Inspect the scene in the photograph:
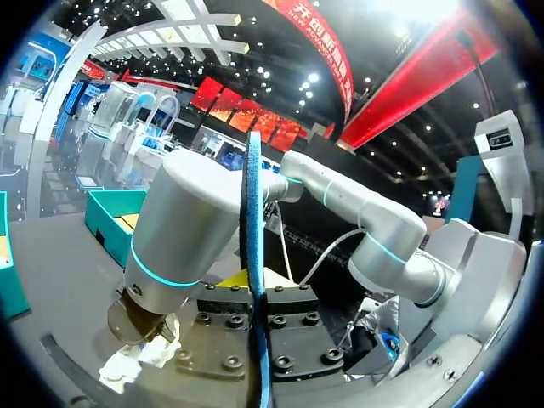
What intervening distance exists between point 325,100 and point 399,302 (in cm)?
566.4

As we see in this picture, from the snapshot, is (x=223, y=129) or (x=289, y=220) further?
(x=223, y=129)

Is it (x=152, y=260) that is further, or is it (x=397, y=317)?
(x=397, y=317)

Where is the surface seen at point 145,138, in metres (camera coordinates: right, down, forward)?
(-3.361, -1.828, 3.982)

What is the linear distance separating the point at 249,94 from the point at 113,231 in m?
7.018

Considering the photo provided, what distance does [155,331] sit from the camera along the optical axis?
0.653 ft

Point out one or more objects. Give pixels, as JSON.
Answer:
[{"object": "insole", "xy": [252, 221]}]

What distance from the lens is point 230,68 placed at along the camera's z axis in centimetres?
497.2

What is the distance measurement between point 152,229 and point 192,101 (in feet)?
24.346

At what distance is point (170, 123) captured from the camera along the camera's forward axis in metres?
4.728

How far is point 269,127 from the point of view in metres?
6.227

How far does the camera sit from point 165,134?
473.5cm

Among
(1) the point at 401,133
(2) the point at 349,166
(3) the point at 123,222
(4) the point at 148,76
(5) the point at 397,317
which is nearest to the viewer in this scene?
(3) the point at 123,222

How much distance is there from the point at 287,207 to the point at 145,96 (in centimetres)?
538.9

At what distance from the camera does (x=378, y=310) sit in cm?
105.3

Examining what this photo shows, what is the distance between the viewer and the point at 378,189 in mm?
2169

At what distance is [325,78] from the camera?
391.1cm

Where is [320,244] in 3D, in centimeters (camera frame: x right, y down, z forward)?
(77.6, 57.8, 241.9)
